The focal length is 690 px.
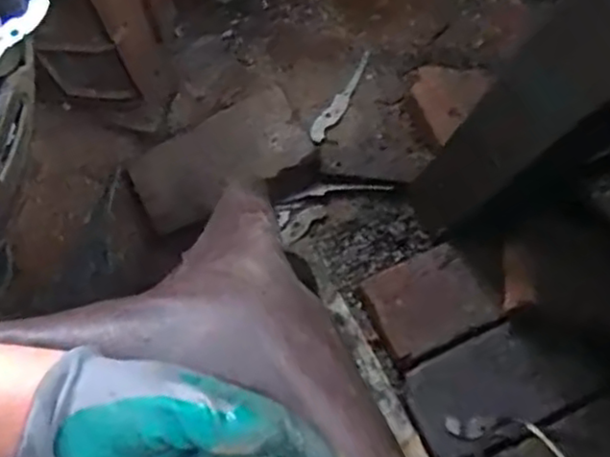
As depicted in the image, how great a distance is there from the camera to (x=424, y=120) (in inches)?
38.42

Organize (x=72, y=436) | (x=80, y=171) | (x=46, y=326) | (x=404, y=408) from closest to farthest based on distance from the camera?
(x=72, y=436), (x=46, y=326), (x=404, y=408), (x=80, y=171)

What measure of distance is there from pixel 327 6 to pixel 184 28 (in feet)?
0.746

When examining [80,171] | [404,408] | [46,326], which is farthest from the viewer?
[80,171]

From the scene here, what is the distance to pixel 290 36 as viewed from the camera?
3.389 ft

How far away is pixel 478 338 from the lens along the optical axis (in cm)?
88.8

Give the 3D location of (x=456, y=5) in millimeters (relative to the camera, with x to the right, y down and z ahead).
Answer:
(231, -348, 1074)

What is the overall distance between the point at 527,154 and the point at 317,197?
374 millimetres

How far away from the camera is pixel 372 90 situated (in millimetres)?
1024

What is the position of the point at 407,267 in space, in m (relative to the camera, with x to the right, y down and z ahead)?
(0.125, 0.046, 0.903)

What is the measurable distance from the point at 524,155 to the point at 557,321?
1.097ft

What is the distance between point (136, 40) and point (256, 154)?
213mm

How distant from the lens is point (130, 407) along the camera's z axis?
35.8 cm

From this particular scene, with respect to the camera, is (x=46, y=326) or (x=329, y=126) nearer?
(x=46, y=326)

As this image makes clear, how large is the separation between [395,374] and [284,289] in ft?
1.510

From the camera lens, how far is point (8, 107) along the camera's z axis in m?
0.561

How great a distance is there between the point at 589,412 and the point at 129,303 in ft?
2.090

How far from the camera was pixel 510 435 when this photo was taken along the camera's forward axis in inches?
33.20

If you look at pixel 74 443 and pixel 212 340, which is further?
pixel 212 340

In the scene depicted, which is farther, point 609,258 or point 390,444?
point 609,258

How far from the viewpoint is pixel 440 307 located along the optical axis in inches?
35.22

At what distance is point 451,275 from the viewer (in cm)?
90.7

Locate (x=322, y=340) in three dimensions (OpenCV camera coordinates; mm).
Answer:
(9, 70, 453)
